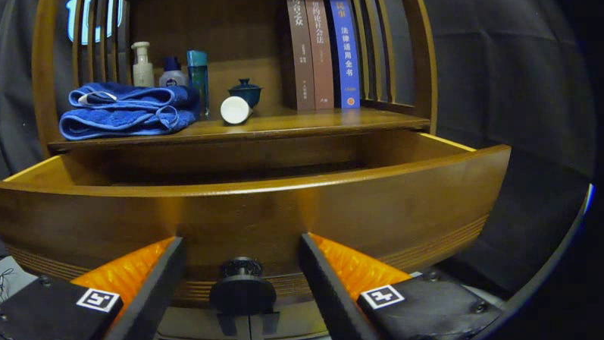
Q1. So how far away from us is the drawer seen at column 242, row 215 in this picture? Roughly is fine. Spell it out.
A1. one hundred thirty-five millimetres

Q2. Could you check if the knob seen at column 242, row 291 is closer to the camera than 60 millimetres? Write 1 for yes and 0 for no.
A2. 0

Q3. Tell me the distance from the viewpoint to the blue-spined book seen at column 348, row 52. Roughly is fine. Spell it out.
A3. four hundred twenty-three millimetres

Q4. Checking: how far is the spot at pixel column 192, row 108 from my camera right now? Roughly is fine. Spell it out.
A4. three hundred fifty-three millimetres

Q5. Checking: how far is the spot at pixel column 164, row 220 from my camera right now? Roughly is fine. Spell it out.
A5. one hundred twenty-five millimetres

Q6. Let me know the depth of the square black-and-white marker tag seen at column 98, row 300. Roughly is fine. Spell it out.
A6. fifty-three millimetres

